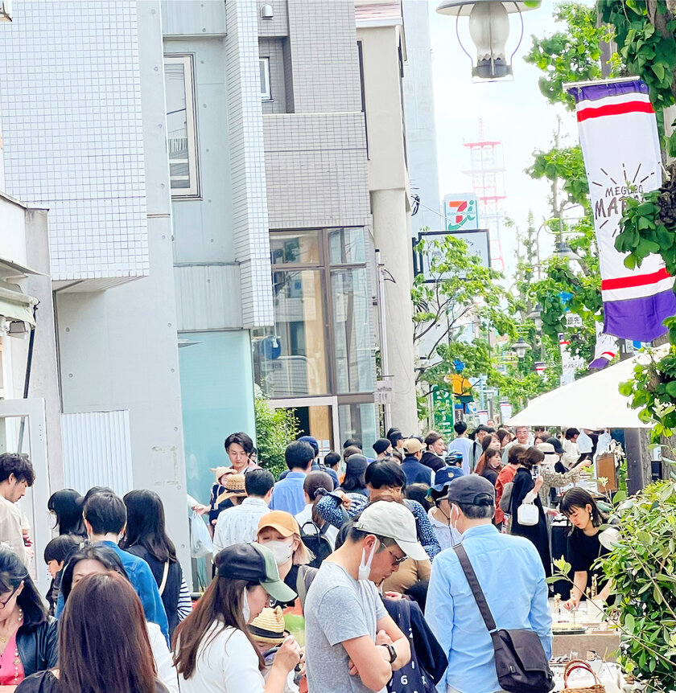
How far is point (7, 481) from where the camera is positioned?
15.3 m

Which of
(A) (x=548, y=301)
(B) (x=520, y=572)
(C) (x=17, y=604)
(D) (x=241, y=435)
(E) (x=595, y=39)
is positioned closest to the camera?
(C) (x=17, y=604)

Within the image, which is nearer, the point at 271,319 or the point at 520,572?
the point at 520,572

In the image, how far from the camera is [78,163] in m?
24.0

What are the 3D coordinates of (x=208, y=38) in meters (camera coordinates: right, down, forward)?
(-1.90, -4.51, 32.46)

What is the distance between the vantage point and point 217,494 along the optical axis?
2216 cm

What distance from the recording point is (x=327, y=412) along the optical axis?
43.0 m

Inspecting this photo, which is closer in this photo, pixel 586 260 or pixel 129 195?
pixel 129 195

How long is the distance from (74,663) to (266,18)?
36.9m

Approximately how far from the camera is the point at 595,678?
1296cm

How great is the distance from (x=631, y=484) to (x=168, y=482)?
5.79 meters

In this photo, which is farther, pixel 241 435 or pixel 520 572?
pixel 241 435

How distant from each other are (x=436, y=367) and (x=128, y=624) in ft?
186

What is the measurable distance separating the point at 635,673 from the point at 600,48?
46.6ft

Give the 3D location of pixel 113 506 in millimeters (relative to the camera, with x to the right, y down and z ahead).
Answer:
(-1228, 872, 12127)

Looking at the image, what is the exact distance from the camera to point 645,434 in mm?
25293

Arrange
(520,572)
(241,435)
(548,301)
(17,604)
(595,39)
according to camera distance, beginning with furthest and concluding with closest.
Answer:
(548,301) → (595,39) → (241,435) → (520,572) → (17,604)

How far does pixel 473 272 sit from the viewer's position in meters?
61.5

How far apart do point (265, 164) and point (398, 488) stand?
89.4ft

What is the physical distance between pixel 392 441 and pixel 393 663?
2556 centimetres

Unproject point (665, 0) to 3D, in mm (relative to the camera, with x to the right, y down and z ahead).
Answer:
(1617, -1712, 10973)

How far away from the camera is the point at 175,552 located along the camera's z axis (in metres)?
13.1

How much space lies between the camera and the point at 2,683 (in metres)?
9.09
